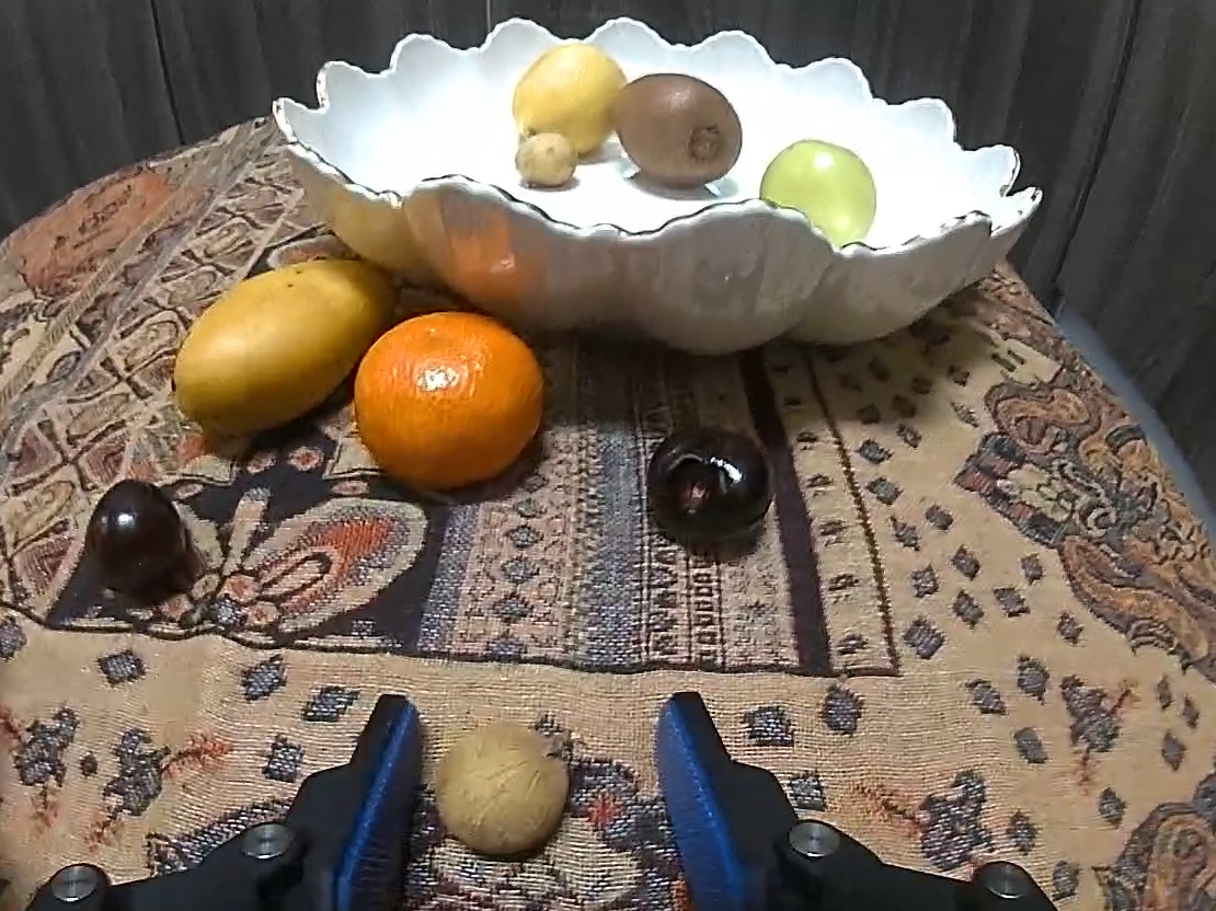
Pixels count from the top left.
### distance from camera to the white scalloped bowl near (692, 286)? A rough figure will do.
Roughly 14 cm

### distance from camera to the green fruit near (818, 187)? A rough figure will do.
Roughly 21 cm

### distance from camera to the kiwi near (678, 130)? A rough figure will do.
Roughly 24 cm

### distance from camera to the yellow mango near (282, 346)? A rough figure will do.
Roughly 16 cm

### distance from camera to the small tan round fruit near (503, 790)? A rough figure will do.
Roughly 10 cm

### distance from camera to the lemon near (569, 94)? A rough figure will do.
Roughly 26 cm

